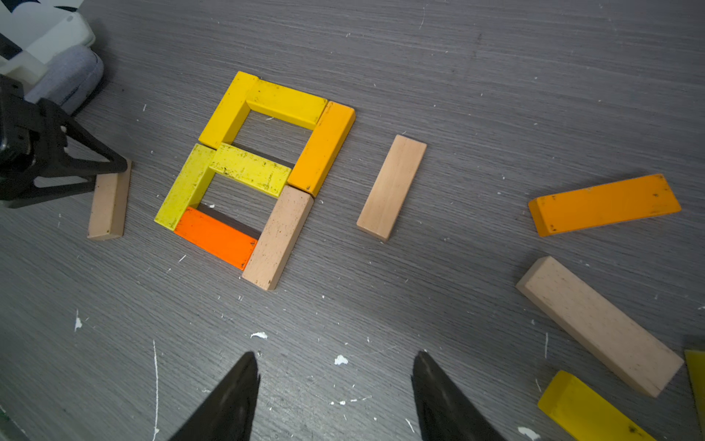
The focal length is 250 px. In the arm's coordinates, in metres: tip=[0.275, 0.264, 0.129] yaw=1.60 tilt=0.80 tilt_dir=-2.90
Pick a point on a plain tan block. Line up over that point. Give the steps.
Plain tan block: at (109, 203)
Spot straight below the gripper: (372, 334)
Error right in the image ~ -0.292 m
Error up in the image ~ 0.123 m
Image right, in the arm's axes = (cos(yaw), sin(yaw)) = (cos(1.60), sin(1.60)) = (-0.029, 1.000)
Image up, in the arm's axes = (-sin(yaw), cos(yaw)) = (-1.000, -0.029)
Move = error right * image right + error up * image up = -0.292 * (-0.029, 1.000) + 0.123 * (-1.000, -0.029) = (-0.115, -0.296) m
Goal = tip + move = (0.275, 0.264) + (-0.115, -0.296) = (0.160, -0.032) m
Length of the move = sqrt((-0.115)**2 + (-0.296)**2) = 0.318 m
Lined up already (within 0.02 m)? 0.318 >= 0.02, so no
